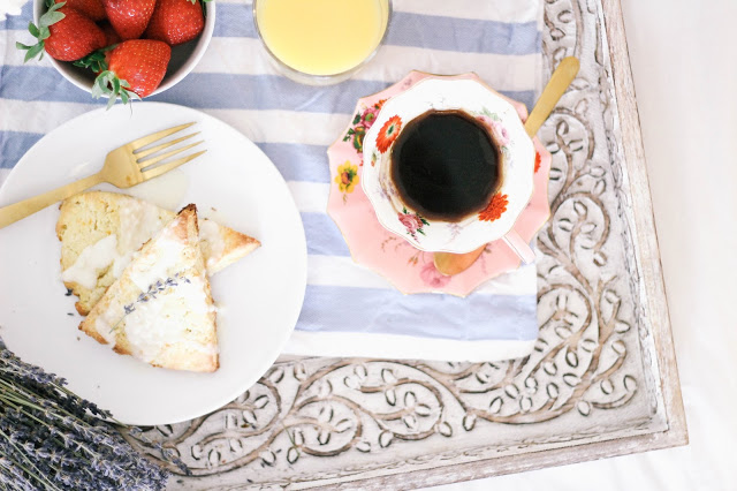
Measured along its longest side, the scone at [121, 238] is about 121 mm.
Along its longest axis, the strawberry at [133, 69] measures 52 mm.
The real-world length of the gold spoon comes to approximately 158 mm.
